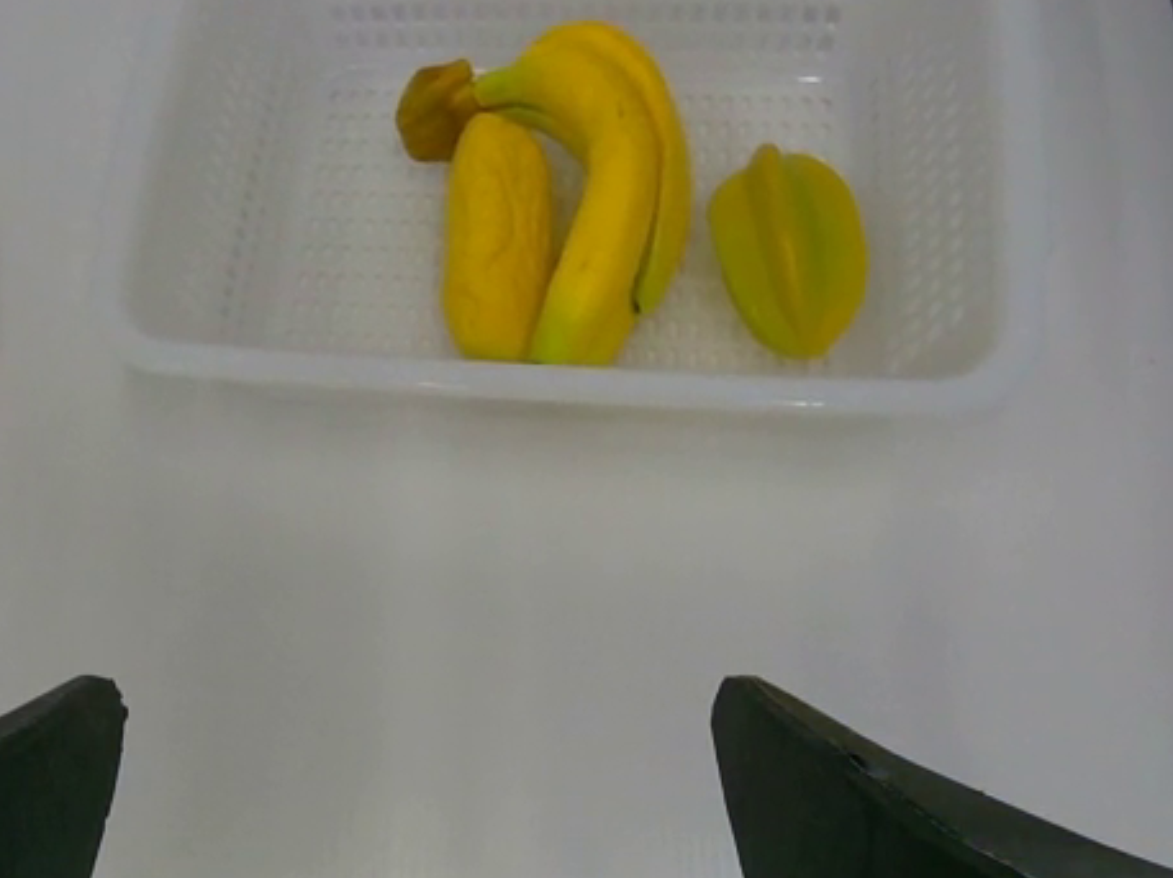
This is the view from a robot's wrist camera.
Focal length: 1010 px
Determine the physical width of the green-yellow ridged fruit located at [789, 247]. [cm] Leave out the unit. 5.8
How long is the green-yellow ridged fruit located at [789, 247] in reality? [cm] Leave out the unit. 9.6
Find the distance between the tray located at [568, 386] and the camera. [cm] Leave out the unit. 34.8
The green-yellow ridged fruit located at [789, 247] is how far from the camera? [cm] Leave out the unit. 40.8
